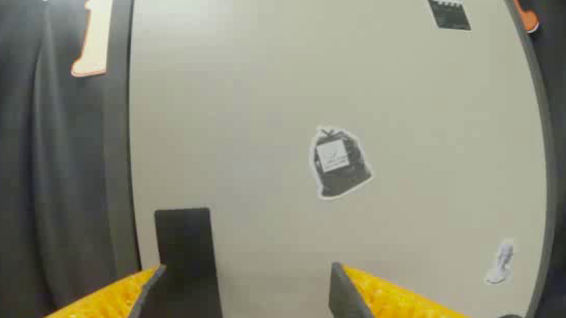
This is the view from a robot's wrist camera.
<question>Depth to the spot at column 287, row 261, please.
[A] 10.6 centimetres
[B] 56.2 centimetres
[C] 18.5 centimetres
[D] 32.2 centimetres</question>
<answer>[C]</answer>
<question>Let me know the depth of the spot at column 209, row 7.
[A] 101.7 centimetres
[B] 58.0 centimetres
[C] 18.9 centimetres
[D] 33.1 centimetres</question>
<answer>[C]</answer>
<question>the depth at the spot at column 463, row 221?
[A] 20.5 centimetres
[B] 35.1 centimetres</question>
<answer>[A]</answer>
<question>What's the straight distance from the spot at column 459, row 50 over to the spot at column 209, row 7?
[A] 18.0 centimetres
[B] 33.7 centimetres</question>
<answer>[A]</answer>
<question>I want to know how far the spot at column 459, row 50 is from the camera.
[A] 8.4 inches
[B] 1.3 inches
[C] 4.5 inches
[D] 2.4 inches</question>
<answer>[A]</answer>
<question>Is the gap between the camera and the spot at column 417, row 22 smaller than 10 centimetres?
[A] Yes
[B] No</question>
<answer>[B]</answer>
